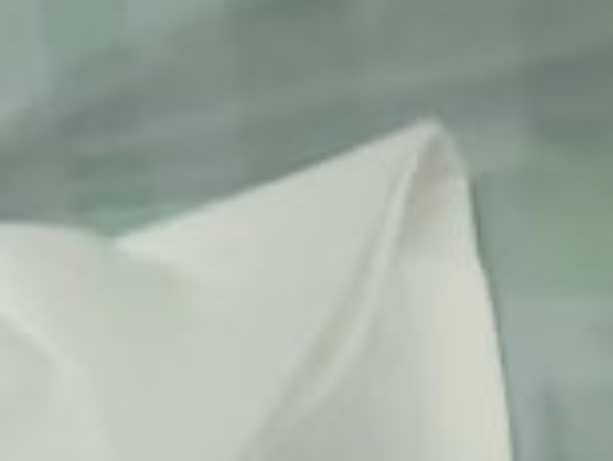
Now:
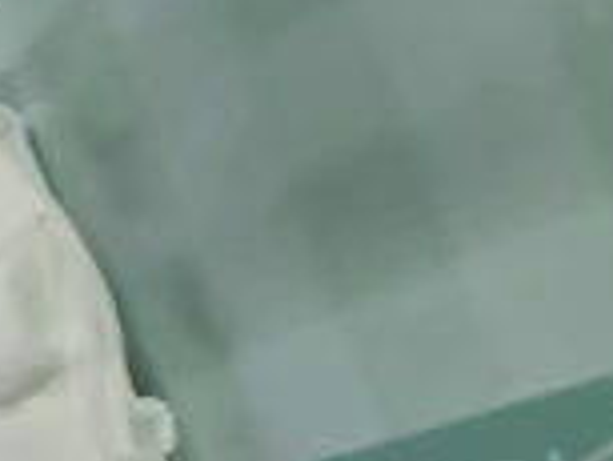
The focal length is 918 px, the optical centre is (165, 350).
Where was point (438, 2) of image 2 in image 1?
out of view
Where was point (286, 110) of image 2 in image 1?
out of view
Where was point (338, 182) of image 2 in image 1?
out of view
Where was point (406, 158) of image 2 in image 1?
out of view
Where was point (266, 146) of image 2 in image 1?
out of view
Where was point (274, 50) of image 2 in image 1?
out of view
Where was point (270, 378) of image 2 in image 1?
out of view
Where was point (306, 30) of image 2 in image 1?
out of view
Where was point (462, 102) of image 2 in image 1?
out of view
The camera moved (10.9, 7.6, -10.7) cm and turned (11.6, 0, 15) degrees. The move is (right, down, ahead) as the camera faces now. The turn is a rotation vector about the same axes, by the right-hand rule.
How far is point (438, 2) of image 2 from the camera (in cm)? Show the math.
Match in image 1: out of view, so can't triangulate
Estimated depth ≈ 23.3 cm
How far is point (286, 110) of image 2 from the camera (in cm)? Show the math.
Match in image 1: out of view, so can't triangulate
Estimated depth ≈ 26.8 cm
